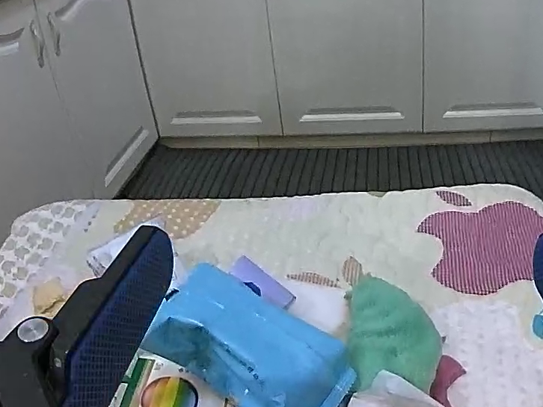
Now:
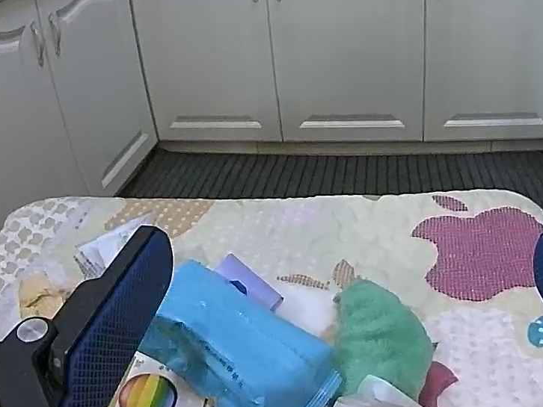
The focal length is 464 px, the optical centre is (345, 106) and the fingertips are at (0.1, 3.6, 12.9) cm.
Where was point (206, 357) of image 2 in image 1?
[227, 359]
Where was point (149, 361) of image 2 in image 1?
[169, 363]
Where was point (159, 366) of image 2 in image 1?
[179, 368]
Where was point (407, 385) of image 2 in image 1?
[418, 379]
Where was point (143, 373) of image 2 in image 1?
[164, 376]
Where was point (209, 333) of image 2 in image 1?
[227, 335]
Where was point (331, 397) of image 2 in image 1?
[347, 393]
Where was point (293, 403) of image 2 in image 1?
[311, 400]
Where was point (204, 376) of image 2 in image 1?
[225, 377]
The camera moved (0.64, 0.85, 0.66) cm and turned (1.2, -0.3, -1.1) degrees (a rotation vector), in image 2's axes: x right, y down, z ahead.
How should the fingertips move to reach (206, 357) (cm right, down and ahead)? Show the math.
In image 1: (227, 359)
Lens distortion: too large to triangulate
Depth ≈ 19.7 cm
Right of the camera ≈ -6.8 cm
Down from the camera ≈ 12.4 cm
Offset = (right, down, depth) - fingertips = (-6.8, 12.4, 19.7) - (0.1, 3.6, 12.9) = (-6.9, 8.8, 6.8) cm
Would the fingertips close on that exact spot? no
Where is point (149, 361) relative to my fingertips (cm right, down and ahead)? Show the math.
In image 1: (169, 363)
Lens distortion: too large to triangulate
Depth ≈ 21.9 cm
Right of the camera ≈ -11.2 cm
Down from the camera ≈ 14.6 cm
Offset = (right, down, depth) - fingertips = (-11.2, 14.6, 21.9) - (0.1, 3.6, 12.9) = (-11.3, 11.0, 9.0) cm
Would the fingertips close on that exact spot? no
